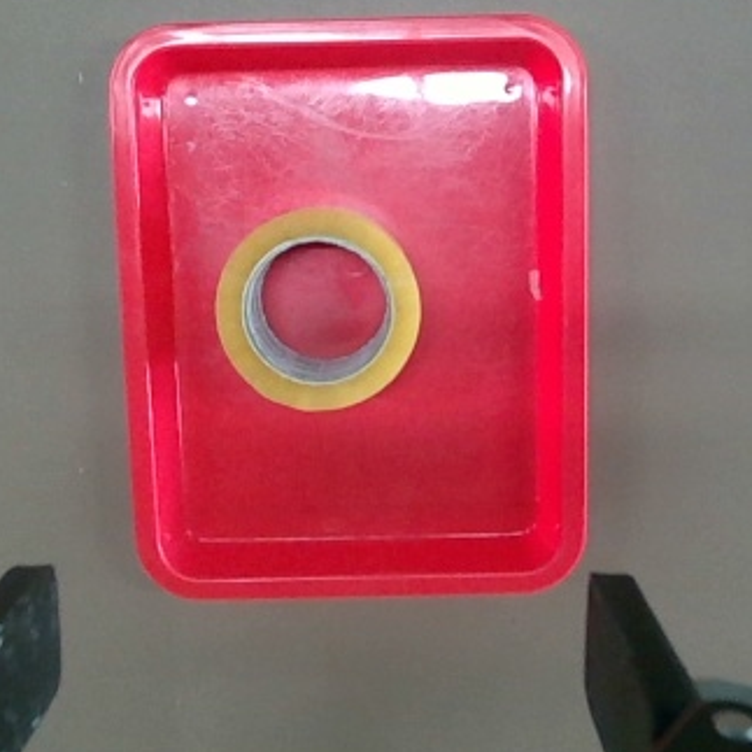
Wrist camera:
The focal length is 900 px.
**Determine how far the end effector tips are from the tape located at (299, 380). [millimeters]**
336 mm

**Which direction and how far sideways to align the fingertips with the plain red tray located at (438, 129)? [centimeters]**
4.3 cm right

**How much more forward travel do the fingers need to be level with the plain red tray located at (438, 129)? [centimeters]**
38.1 cm

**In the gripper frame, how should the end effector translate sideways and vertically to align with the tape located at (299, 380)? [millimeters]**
36 mm left; 42 mm down

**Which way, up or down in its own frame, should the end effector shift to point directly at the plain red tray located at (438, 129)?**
up

